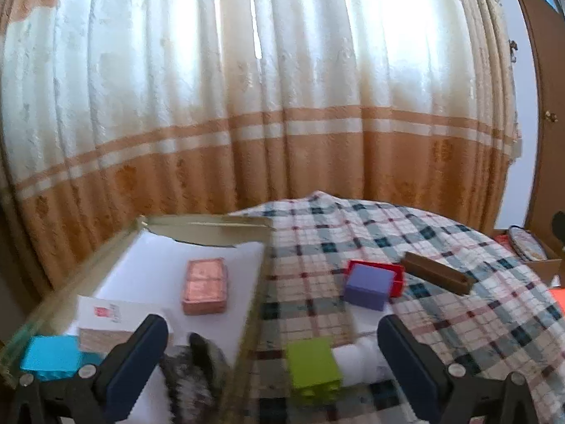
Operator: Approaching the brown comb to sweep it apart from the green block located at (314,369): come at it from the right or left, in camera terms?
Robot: Left
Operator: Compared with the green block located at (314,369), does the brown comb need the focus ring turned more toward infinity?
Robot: Yes
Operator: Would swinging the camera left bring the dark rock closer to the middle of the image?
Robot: Yes
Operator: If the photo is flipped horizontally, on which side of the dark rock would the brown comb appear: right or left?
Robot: Left
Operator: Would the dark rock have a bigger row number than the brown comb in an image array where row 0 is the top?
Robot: Yes
